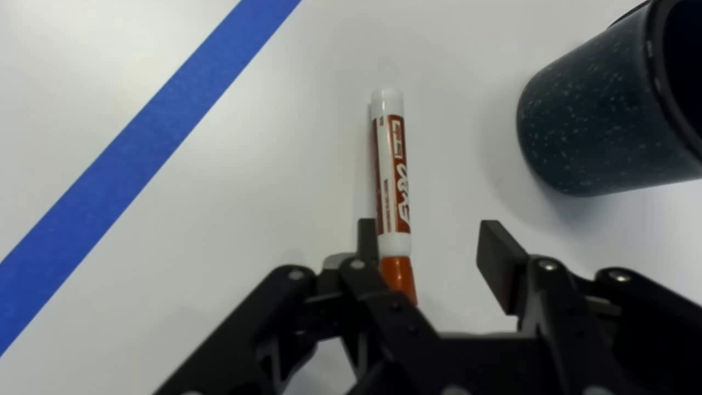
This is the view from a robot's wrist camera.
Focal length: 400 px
1. Please report the distance between the lens and the point at column 204, row 66. [cm] Round it.
20 cm.
2. Depth estimate for the point at column 125, row 96, please. [cm] Round it.
19 cm.
3. The point at column 588, row 99 is how far from the camera in cm? Round it.
21 cm.
4. How far is the point at column 301, row 206 from where the picture was taken in cm? Round it.
21 cm.
